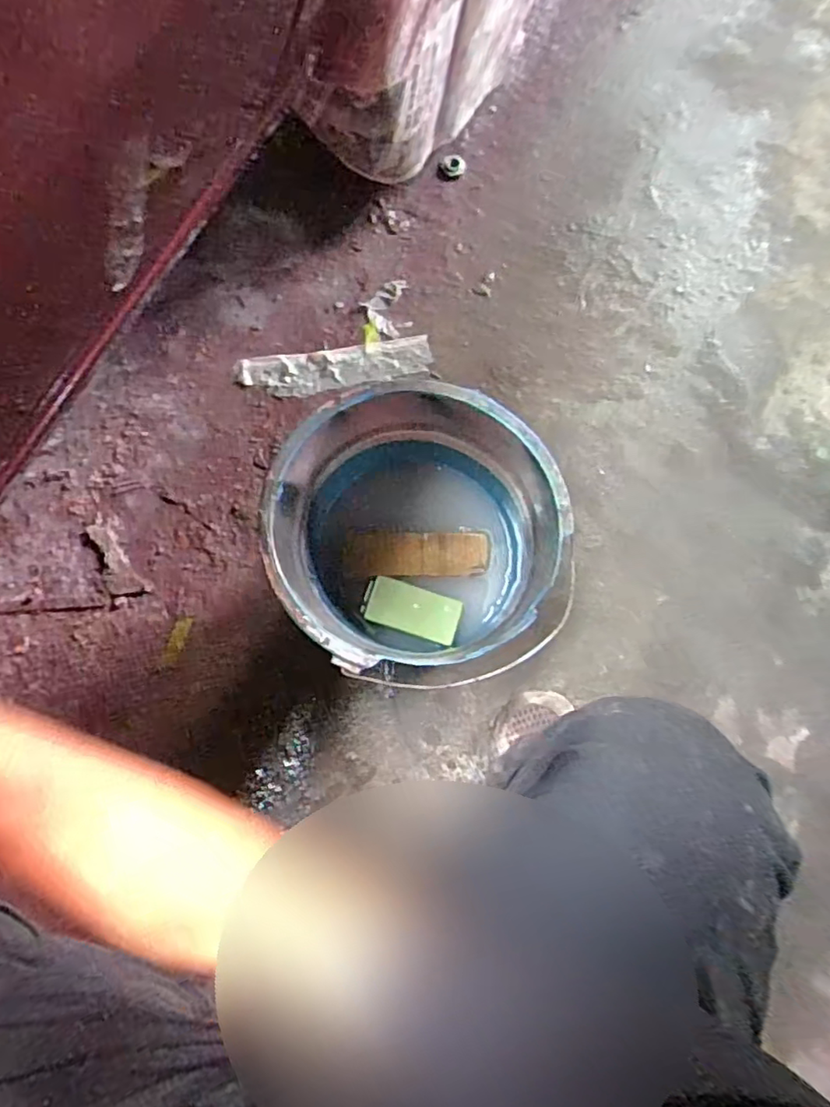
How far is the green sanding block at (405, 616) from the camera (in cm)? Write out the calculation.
Edges: (364, 594), (458, 625)
Physical size ~ 10.6 cm
Apparent size = sqrt((458 - 364)**2 + (625 - 594)**2) = 99 px
Focal length ~ 620 px
Depth = focal length * physical size / apparent size = 620 * 10.6 / 99 = 66.4 cm
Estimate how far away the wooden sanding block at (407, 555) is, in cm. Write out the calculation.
Edges: (343, 555), (489, 554)
Physical size ~ 16.3 cm
Apparent size = sqrt((489 - 343)**2 + (555 - 554)**2) = 146 px
Depth = focal length * physical size / apparent size = 620 * 16.3 / 146 = 69.2 cm
